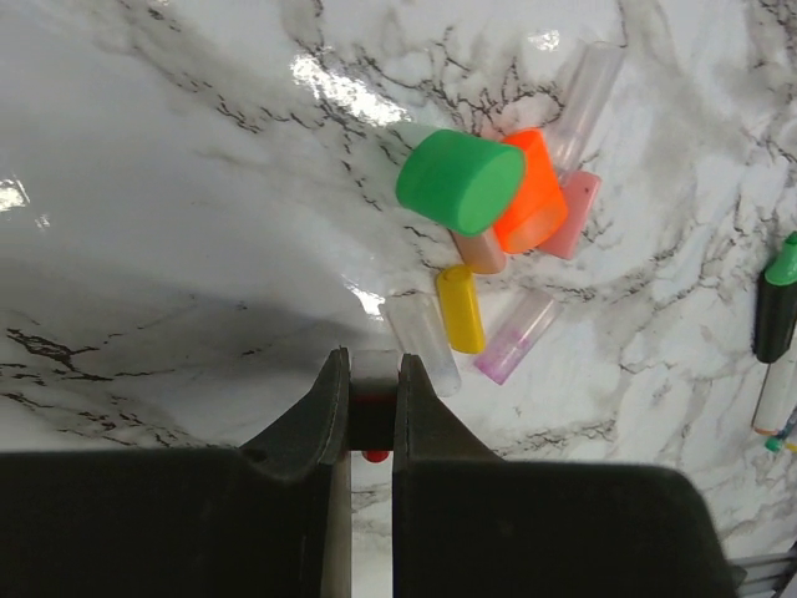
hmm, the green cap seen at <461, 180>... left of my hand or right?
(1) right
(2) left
(1)
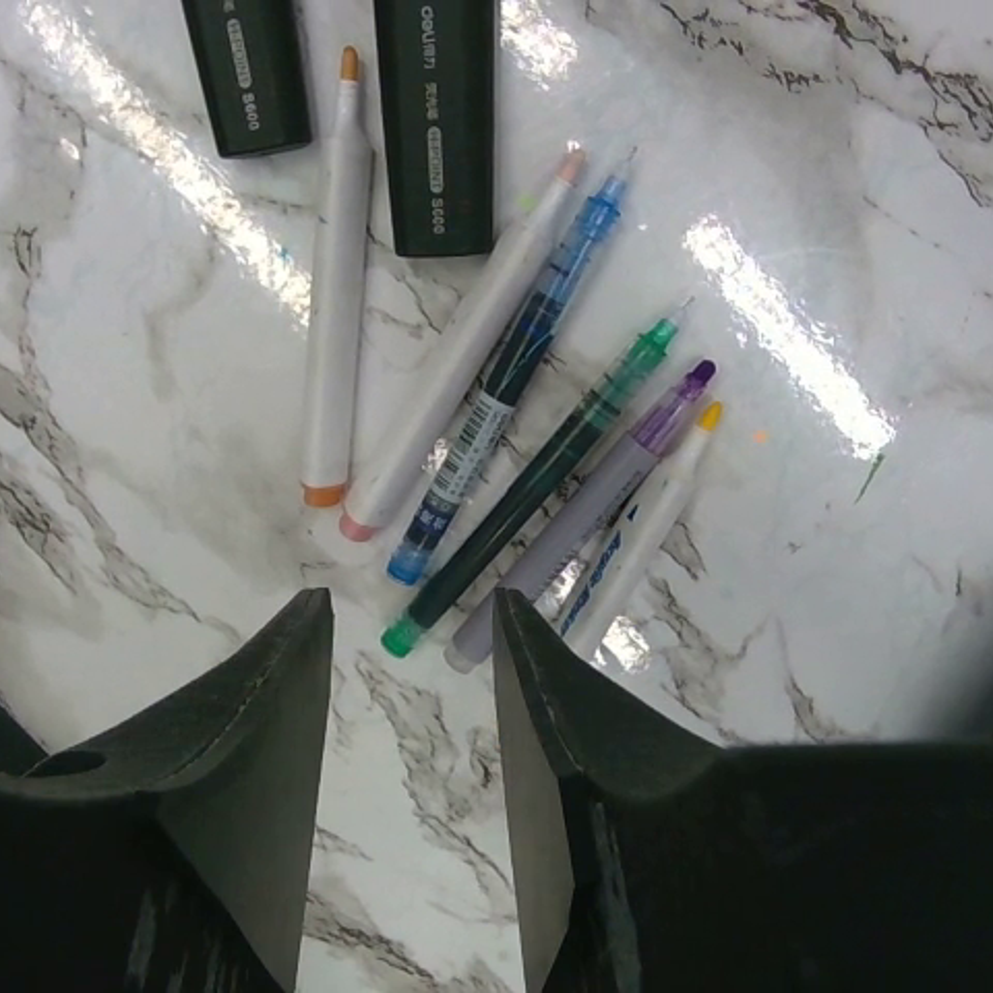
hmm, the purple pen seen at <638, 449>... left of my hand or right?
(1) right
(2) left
(1)
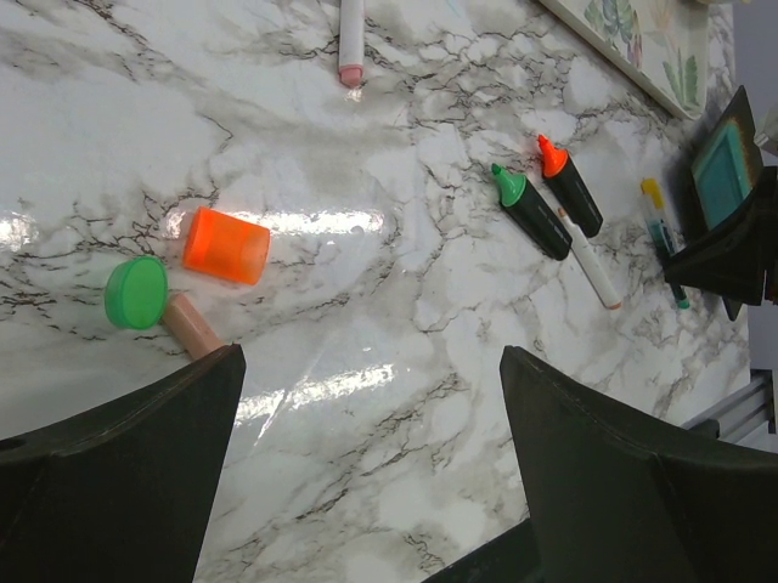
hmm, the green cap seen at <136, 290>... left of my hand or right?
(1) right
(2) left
(2)
